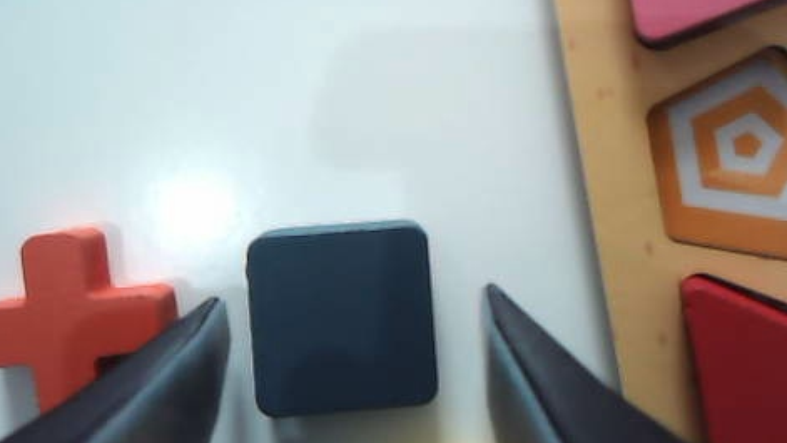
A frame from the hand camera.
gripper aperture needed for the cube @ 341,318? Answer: ~0.032 metres
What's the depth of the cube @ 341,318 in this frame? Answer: ~0.134 metres
